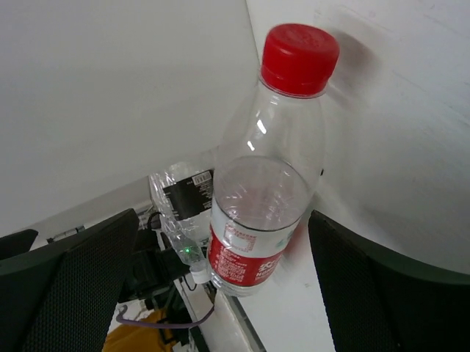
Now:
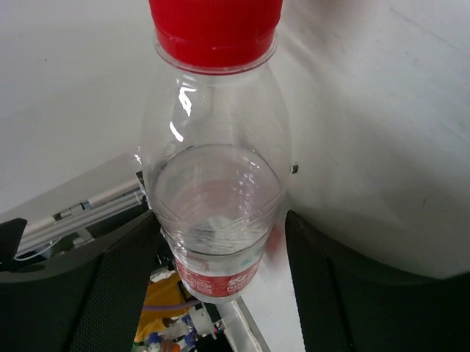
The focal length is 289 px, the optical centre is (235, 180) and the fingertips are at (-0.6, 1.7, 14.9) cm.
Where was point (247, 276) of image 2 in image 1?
[273, 265]
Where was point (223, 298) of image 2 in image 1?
[249, 288]
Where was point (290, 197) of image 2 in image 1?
[316, 198]
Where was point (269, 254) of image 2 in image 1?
[285, 254]
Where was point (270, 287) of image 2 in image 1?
[283, 288]
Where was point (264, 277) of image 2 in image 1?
[276, 279]
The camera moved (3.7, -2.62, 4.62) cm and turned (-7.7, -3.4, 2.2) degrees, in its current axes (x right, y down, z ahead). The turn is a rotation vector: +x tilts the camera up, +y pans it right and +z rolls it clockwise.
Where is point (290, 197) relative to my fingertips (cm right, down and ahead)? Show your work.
In image 1: (316, 198)
Lens distortion: small
Without the rotation = (316, 198) rotated by (7.7, 3.4, -2.2) degrees = (335, 156)
Shift in x = 335 - 290 = 45 px
Pixels from centre = 335 - 235 = 100 px
Depth = (focal length · move right - pixels from centre · move ahead) / shift = (289 · 3.7 - 100 · 4.62) / 45 = (1069.3 - 462) / 45 = 607.3 / 45 = 13.5 cm
Right of the camera = (x - centre x) · depth / focal length = (290 - 235) · 13.5 / 289 = 2.6 cm
Down from the camera = (y - centre y) · depth / focal length = (197 - 180) · 13.5 / 289 = 0.8 cm
Offset = (right, down, depth) - fingertips = (2.6, 0.8, 13.5) - (-0.6, 1.7, 14.9) = (3.2, -0.9, -1.4) cm
Would the fingertips close on that exact spot? maybe
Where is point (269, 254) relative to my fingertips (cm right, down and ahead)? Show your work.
In image 1: (285, 254)
Lens distortion: small
Without the rotation = (285, 254) rotated by (7.7, 3.4, -2.2) degrees = (303, 212)
Shift in y = 212 - 254 = -42 px
Pixels from centre = 212 - 180 = 32 px
Depth = (focal length · move down - pixels from centre · move ahead) / shift = (289 · (-2.62) - 32 · 4.62) / (-42) = (-757.18 - 147.84) / (-42) = -905.02 / (-42) = 21.5 cm
Right of the camera = (x - centre x) · depth / focal length = (269 - 235) · 21.5 / 289 = 2.5 cm
Down from the camera = (y - centre y) · depth / focal length = (254 - 180) · 21.5 / 289 = 5.5 cm
Offset = (right, down, depth) - fingertips = (2.5, 5.5, 21.5) - (-0.6, 1.7, 14.9) = (3.1, 3.8, 6.6) cm
Would the fingertips close on that exact spot? no
